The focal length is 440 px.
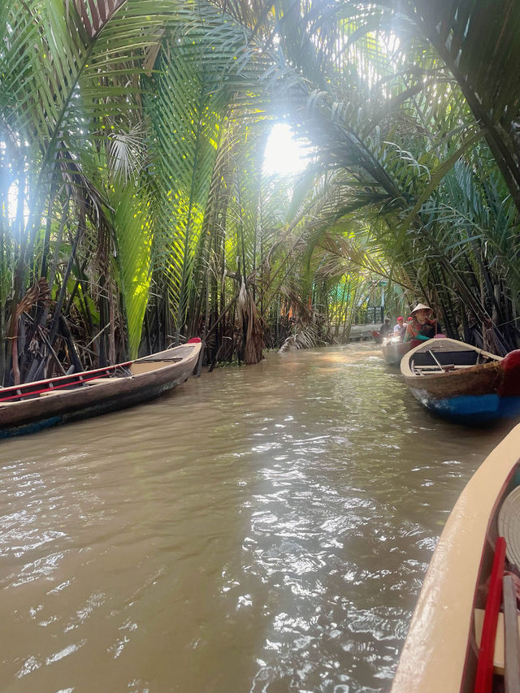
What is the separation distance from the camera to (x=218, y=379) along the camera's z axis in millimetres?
7105

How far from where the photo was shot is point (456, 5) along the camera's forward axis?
5.54ft

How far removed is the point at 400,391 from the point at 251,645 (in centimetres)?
447

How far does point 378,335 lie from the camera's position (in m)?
13.3

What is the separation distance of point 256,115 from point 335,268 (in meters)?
6.85

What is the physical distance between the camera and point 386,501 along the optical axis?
84.7 inches

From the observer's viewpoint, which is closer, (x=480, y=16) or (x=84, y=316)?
(x=480, y=16)

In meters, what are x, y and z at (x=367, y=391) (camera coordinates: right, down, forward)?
(1.35, 0.56, 5.50)

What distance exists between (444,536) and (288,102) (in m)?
3.55

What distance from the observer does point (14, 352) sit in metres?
4.07

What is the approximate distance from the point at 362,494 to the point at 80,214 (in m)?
4.09

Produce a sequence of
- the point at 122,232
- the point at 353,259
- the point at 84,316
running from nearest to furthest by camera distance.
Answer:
the point at 122,232, the point at 84,316, the point at 353,259

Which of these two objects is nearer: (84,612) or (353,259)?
(84,612)

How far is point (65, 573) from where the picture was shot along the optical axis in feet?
5.33

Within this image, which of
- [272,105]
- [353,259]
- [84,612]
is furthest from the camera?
[353,259]

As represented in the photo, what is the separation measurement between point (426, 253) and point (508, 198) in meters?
2.23

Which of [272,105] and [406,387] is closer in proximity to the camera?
[272,105]

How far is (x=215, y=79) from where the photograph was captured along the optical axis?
4.39 metres

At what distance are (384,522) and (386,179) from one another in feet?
9.79

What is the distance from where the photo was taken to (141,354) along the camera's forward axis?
7.50m

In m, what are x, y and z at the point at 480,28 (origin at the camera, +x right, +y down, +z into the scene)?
(0.85, -1.23, 1.69)

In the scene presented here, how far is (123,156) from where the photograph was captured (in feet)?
16.6

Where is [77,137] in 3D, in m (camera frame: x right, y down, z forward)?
(-1.54, -1.76, 3.69)
